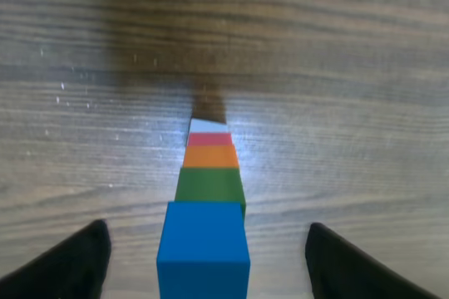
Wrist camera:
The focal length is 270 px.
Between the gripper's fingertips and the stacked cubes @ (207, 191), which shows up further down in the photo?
the gripper's fingertips
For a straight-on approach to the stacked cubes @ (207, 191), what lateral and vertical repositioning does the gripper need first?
0.0 cm right and 1.2 cm up
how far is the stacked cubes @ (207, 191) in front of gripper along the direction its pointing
approx. 1.1 cm
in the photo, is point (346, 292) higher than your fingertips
no
